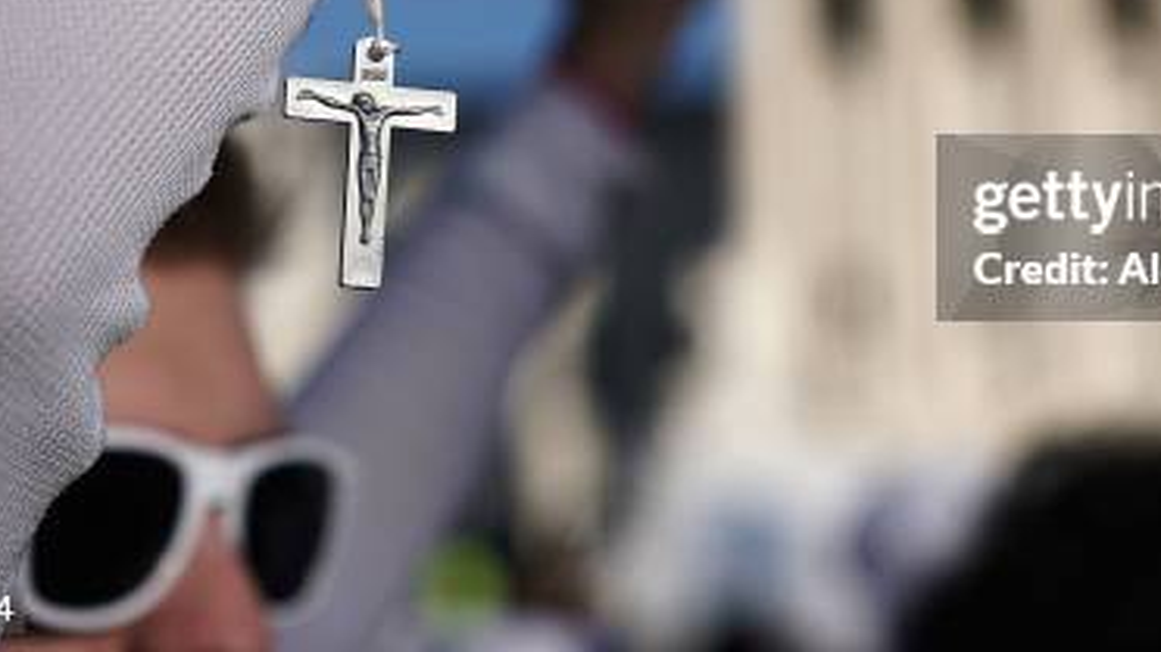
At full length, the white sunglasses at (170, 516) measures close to 13.0 cm.
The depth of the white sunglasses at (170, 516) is 119.5 cm.
